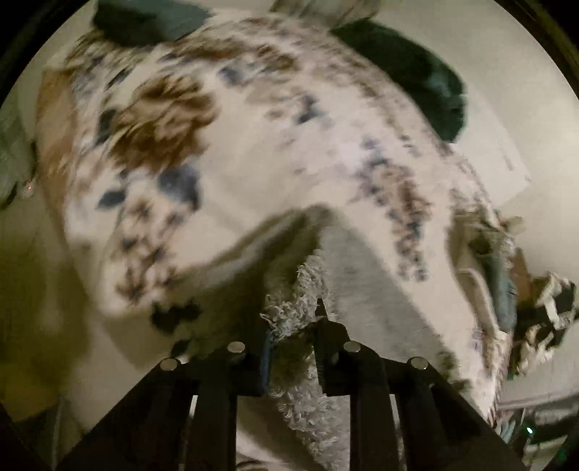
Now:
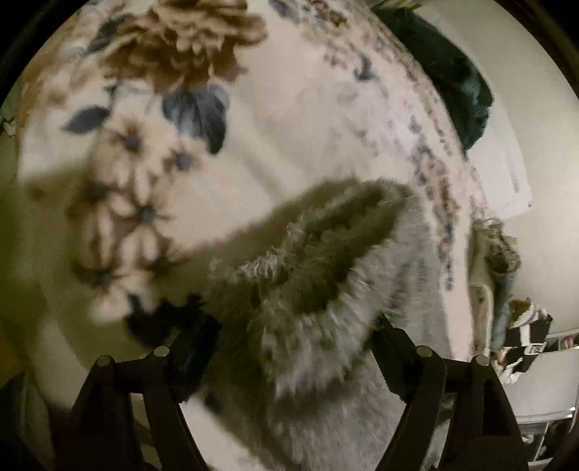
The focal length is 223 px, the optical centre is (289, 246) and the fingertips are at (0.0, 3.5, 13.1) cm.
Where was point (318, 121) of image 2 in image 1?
[263, 172]
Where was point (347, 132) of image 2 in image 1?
[286, 174]
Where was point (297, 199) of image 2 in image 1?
[253, 230]
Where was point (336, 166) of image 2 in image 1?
[280, 202]
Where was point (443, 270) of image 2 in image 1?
[409, 264]
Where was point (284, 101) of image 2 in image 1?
[237, 163]
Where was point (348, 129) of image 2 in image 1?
[287, 171]
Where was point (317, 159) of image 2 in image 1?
[265, 201]
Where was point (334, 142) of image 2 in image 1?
[276, 185]
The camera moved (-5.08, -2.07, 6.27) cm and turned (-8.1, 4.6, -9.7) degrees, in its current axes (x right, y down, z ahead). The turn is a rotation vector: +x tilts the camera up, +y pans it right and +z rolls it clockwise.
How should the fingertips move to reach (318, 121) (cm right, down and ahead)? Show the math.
Match in image 1: (263, 172)
Lens distortion: too large to triangulate
Depth by eye ≈ 14.8 cm
Right of the camera ≈ 2.2 cm
Down from the camera ≈ -9.4 cm
Offset = (right, down, depth) − fingertips = (2.2, -9.4, 14.8) − (0.0, 3.5, 13.1) = (2.2, -12.9, 1.7) cm
Between the fingers? no
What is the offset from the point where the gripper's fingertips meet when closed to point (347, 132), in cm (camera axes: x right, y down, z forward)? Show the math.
Match in image 1: (286, 174)
Lens distortion: too large to triangulate
Depth by eye ≈ 16.0 cm
Right of the camera ≈ 4.7 cm
Down from the camera ≈ -9.3 cm
Offset = (right, down, depth) − fingertips = (4.7, -9.3, 16.0) − (0.0, 3.5, 13.1) = (4.7, -12.8, 2.9) cm
Between the fingers? no
